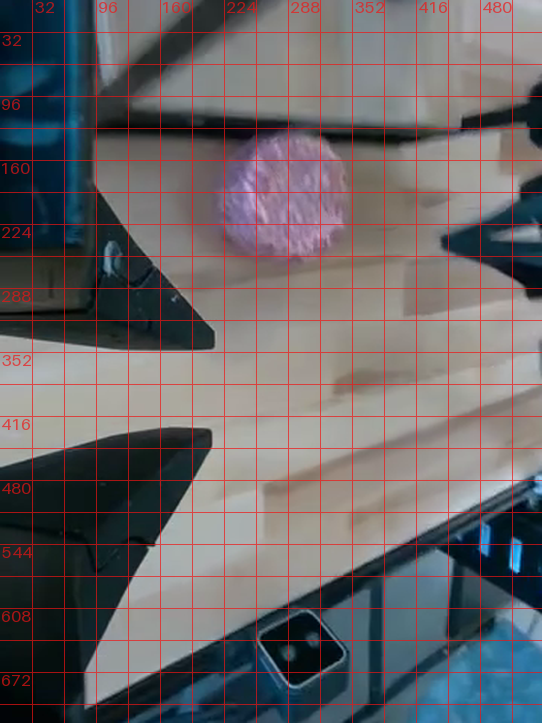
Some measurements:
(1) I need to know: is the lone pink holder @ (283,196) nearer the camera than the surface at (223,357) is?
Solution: yes
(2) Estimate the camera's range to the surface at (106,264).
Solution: approx. 2.4 in
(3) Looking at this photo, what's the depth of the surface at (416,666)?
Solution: approx. 61.7 in
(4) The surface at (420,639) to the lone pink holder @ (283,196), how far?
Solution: approx. 66.8 in
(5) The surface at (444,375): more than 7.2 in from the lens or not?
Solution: yes
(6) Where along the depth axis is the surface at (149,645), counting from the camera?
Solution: approx. 11.2 in
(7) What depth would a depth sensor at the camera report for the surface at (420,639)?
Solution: approx. 61.1 in
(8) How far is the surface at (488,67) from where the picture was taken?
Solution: approx. 13.4 in
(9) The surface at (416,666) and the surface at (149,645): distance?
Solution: approx. 63.1 in
